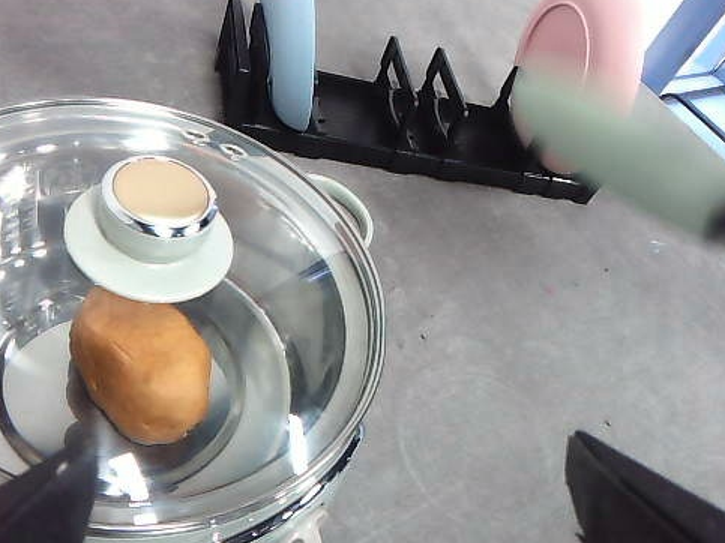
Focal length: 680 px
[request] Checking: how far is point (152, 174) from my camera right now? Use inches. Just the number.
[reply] 11
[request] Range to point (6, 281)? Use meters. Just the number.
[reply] 0.38
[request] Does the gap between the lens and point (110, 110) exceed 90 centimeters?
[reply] nope
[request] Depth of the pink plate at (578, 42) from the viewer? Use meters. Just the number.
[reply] 0.65
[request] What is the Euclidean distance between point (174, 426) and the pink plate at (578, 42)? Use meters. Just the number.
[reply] 0.51
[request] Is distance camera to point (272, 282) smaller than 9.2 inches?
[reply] nope
